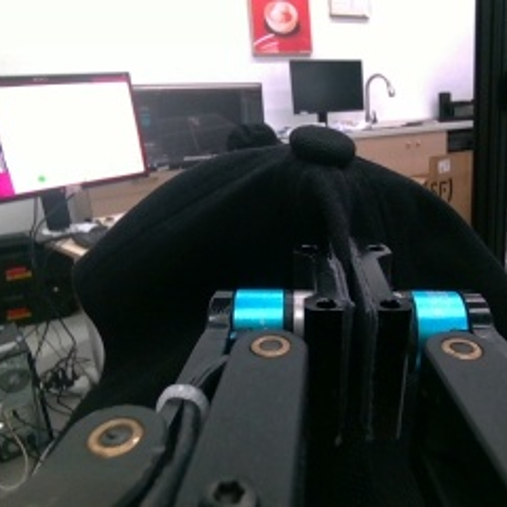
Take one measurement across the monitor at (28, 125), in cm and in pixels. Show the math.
Actual size ≈ 34.3 cm
Opposite edges: (19, 78), (41, 192)
Size in pixels = √((41 − 19)² + (192 − 78)²) = 116 px
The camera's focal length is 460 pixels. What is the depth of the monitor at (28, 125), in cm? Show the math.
Distance from the camera = focal length × actual size / size in pixels = 460 × 34.3 / 116 = 136.0 cm
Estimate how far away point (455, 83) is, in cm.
395.3
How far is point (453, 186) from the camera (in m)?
2.98
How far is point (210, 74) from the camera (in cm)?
296.7
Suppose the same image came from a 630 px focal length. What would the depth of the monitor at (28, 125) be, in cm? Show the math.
Distance from the camera = focal length × actual size / size in pixels = 630 × 34.3 / 116 = 186.3 cm
